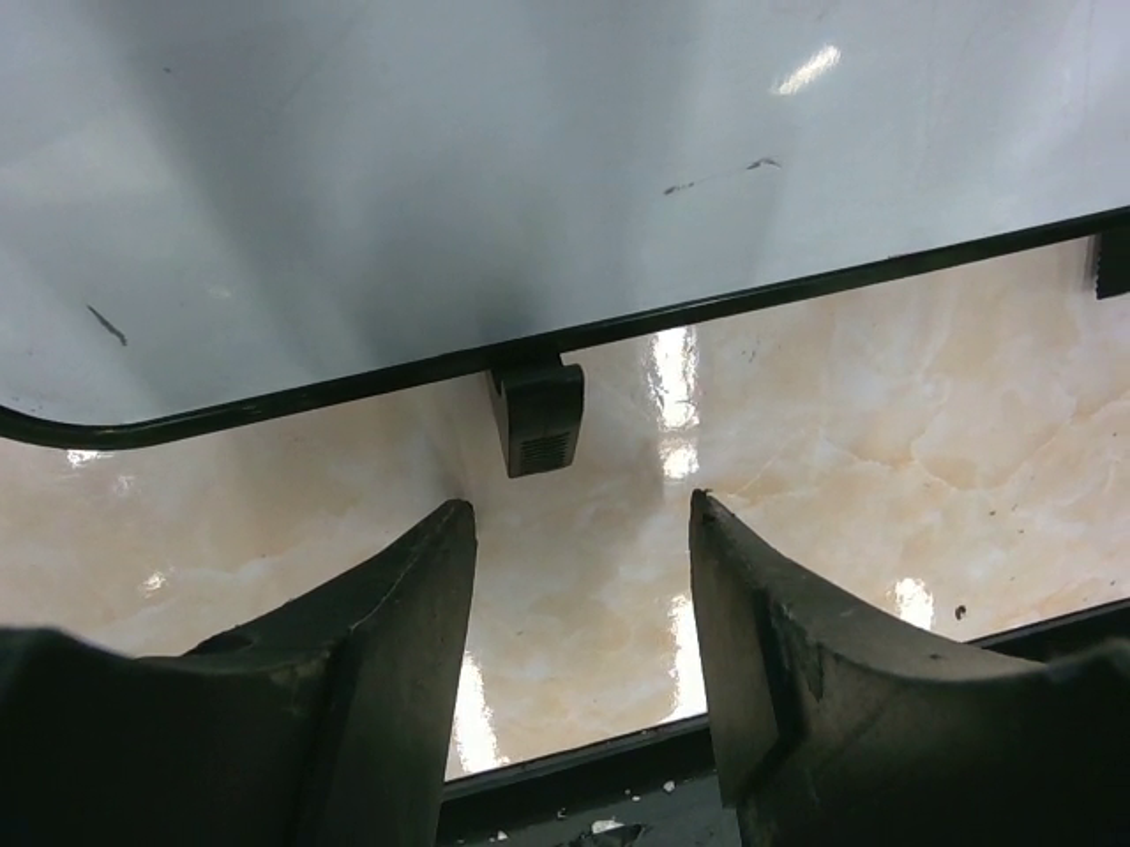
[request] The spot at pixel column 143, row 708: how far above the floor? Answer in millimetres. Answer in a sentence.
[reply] Its height is 93 millimeters.
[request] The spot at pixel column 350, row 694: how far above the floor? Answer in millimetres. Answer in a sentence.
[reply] Its height is 66 millimeters.
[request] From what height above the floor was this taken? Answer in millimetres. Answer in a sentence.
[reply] It's 139 millimeters up.
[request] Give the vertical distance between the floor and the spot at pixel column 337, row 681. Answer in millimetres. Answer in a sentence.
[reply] Its height is 67 millimeters.
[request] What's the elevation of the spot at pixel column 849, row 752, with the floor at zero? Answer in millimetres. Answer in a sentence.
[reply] It's 93 millimeters up.
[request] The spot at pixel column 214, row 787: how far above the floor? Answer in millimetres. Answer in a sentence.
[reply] It's 89 millimeters up.
